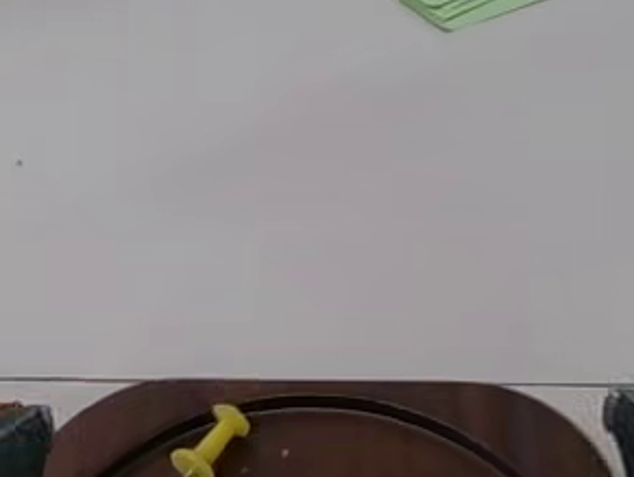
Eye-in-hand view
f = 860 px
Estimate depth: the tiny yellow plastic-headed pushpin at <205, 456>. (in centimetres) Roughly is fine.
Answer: ~14 centimetres
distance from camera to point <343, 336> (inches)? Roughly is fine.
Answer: ~7 inches
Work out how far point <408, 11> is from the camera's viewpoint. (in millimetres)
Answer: ~267 millimetres
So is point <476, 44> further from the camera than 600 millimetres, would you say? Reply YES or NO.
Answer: NO
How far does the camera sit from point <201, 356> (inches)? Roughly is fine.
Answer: ~6 inches
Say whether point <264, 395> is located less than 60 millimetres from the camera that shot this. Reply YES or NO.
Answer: NO
